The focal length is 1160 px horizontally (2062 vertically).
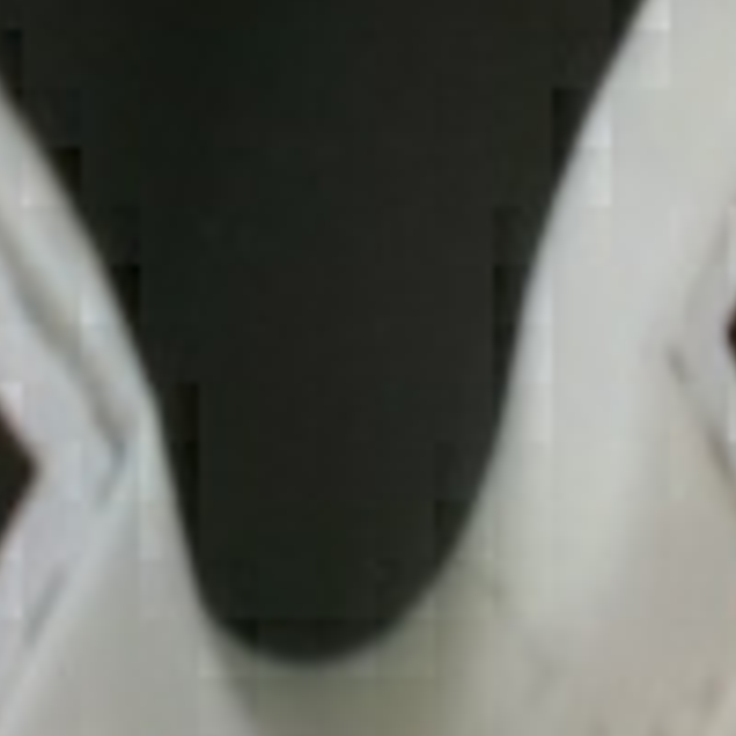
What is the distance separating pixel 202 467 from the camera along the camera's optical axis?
0.140 meters

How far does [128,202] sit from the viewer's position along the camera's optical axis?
5.27 inches

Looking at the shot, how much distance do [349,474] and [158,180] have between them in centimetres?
3.1

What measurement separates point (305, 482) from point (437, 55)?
0.033 m

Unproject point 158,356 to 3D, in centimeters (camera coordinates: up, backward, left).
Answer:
(0.1, -13.7, 2.5)

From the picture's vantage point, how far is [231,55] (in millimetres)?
134

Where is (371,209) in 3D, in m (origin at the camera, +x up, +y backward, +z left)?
(0.011, -0.140, 0.000)

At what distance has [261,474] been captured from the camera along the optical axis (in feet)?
0.464

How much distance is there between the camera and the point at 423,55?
0.139m

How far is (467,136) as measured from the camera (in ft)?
0.463

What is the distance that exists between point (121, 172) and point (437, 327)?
1.57 inches

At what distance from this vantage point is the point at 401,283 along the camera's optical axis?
142 mm

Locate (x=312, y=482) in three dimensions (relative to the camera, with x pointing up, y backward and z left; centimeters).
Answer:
(-0.8, -14.3, 0.7)

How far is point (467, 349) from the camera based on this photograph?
145 millimetres

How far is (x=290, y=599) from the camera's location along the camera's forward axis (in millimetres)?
144
